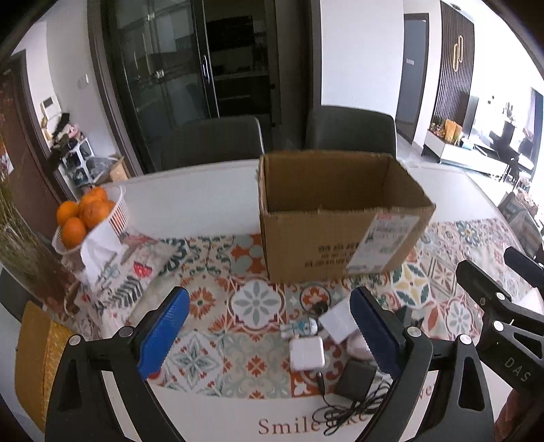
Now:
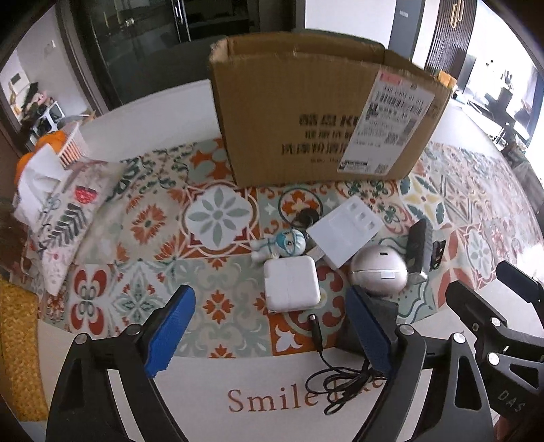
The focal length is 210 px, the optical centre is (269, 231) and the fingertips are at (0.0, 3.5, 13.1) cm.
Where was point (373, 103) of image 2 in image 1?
[370, 233]
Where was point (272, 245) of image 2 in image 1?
[295, 329]
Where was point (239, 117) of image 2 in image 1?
[279, 248]
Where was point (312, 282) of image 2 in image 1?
[320, 353]
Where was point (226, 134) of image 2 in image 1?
[268, 255]
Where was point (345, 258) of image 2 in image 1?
[344, 336]
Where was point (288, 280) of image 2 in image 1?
[304, 351]
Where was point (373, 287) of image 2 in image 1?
[360, 356]
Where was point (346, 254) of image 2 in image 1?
[345, 334]
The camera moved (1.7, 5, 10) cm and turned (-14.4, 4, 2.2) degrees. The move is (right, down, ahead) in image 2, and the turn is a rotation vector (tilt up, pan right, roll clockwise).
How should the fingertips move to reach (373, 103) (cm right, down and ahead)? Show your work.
Same point in image 1: (370, 233)
Lens distortion: too large to triangulate
Depth by eye ≈ 14.2 cm
Right of the camera ≈ 9.1 cm
Down from the camera ≈ -11.2 cm
From the fingertips = (right, down, depth) - fingertips = (9.1, -11.2, 14.2) - (0.0, 3.5, 13.1) = (9.1, -14.7, 1.1) cm
Would closing now pinch that exact spot? no
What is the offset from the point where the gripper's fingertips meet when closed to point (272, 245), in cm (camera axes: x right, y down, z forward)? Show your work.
Same point in image 1: (295, 329)
Lens distortion: too large to triangulate
Depth by eye ≈ 18.9 cm
Right of the camera = (x - centre x) · depth / focal length = (272 - 269) · 18.9 / 210 = 0.3 cm
Down from the camera = (y - centre y) · depth / focal length = (245 - 231) · 18.9 / 210 = 1.3 cm
From the fingertips = (right, down, depth) - fingertips = (0.3, 1.3, 18.9) - (0.0, 3.5, 13.1) = (0.3, -2.2, 5.8) cm
Would closing now pinch that exact spot? no
